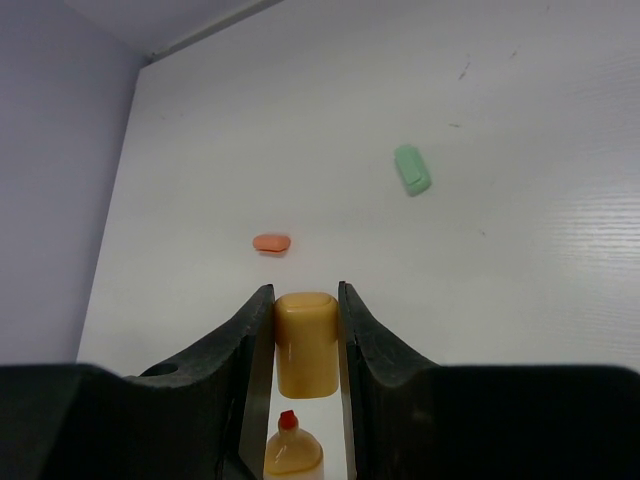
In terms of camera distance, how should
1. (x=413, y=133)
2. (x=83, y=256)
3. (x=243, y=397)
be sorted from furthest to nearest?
(x=83, y=256), (x=413, y=133), (x=243, y=397)

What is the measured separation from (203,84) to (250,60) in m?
0.106

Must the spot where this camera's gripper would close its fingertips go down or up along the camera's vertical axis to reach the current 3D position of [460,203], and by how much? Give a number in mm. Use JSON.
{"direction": "up", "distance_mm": 54}

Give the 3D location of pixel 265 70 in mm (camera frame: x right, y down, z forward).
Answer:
(-79, -240, 549)

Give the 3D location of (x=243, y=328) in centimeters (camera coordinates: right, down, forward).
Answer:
(-2.0, 2.2, 10.1)

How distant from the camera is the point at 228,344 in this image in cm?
9.0

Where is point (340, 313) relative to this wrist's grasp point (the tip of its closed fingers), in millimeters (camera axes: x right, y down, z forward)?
(11, 2, -29)

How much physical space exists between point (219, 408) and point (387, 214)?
1.101 ft

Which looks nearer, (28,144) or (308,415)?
(308,415)

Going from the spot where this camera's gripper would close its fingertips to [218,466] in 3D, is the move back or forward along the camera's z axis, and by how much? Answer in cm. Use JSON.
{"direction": "back", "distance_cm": 7.8}

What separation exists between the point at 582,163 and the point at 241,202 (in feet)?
1.227

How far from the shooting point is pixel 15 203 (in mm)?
634

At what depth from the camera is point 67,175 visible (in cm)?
69.3

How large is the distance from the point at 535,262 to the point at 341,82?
293 millimetres

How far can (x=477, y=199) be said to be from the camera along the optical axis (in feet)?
1.110

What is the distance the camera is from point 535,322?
0.293 meters

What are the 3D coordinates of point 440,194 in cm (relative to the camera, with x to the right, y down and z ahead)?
(10.8, -4.4, 35.9)

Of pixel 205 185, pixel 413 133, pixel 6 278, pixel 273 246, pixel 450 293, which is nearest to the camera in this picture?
pixel 450 293

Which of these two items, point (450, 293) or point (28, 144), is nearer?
point (450, 293)

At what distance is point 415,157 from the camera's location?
36.7 centimetres

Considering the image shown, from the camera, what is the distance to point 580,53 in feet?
1.033

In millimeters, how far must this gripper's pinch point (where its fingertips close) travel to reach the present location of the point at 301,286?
282

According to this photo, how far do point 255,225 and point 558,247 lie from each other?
32.7 centimetres

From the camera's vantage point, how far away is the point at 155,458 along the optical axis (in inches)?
1.94

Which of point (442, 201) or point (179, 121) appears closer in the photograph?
point (442, 201)

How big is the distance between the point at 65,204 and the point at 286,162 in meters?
0.461

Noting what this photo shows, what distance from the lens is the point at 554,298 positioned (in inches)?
11.41
